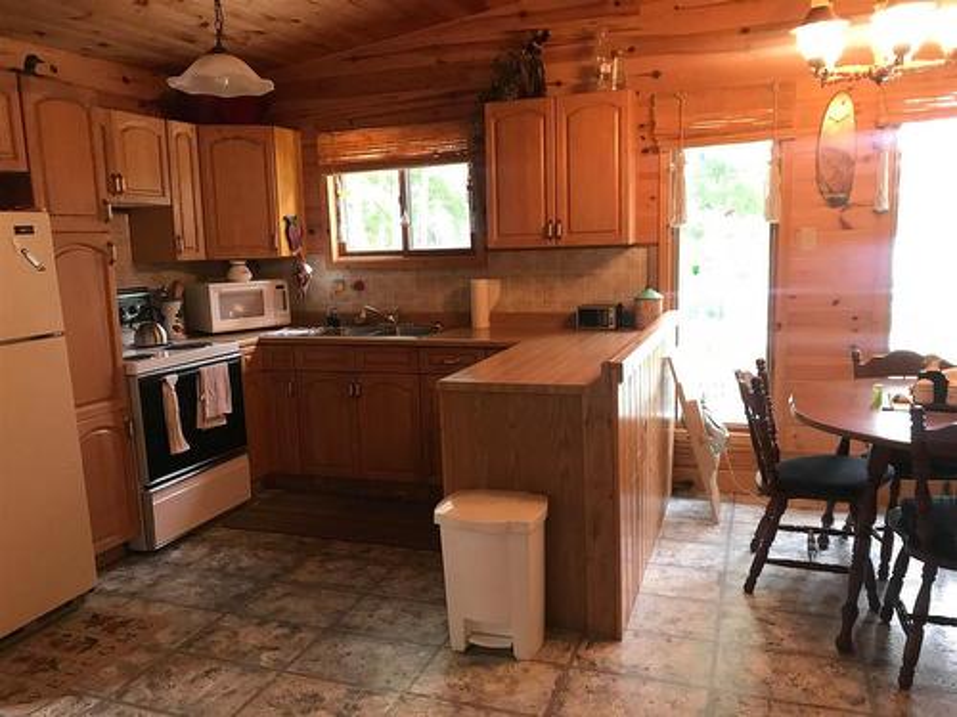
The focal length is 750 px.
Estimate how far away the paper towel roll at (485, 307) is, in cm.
444.5
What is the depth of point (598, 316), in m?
4.203
